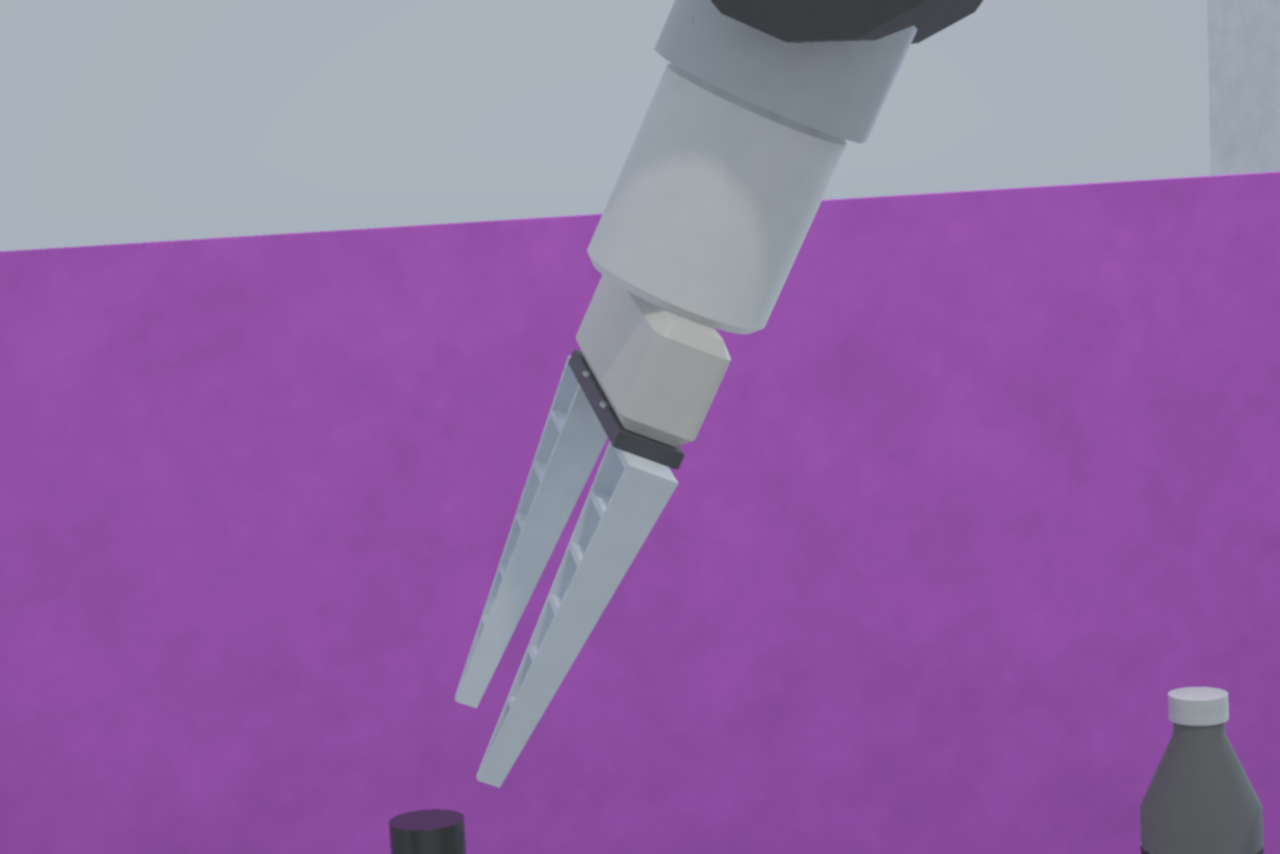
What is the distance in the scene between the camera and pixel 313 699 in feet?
4.763

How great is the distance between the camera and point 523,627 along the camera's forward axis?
4.871 ft

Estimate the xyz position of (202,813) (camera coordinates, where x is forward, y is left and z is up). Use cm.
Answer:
(143.9, 25.0, -22.1)

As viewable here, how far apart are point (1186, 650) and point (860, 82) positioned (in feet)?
3.020

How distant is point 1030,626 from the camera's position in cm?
158.3

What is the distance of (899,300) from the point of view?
1.534m

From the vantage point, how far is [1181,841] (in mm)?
1269

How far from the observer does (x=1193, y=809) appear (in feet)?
4.159

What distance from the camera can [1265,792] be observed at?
5.399 ft

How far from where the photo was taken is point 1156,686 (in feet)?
5.295

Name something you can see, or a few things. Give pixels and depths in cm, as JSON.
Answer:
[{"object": "bottle", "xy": [1200, 785], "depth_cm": 127.0}]

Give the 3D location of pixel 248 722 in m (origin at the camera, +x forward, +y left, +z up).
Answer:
(1.442, 0.224, -0.169)

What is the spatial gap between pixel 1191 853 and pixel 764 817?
13.44 inches

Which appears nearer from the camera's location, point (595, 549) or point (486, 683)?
point (595, 549)

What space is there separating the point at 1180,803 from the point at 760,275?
1.904ft

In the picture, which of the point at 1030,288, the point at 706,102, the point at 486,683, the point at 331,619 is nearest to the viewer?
the point at 706,102

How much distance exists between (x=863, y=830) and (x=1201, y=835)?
33.4 cm

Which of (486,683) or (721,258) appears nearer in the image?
(721,258)
